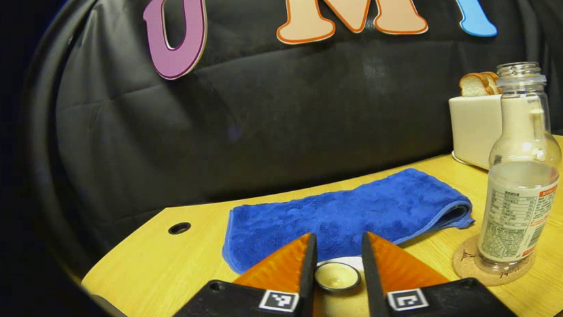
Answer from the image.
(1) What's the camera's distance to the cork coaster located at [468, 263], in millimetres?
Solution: 123
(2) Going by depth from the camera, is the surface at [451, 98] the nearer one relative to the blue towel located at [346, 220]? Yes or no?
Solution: no
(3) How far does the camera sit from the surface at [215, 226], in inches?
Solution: 15.0
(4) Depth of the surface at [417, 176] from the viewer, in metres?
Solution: 0.288
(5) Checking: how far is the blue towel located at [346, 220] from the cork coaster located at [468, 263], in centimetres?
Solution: 15.5
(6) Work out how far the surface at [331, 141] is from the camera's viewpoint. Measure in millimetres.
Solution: 437
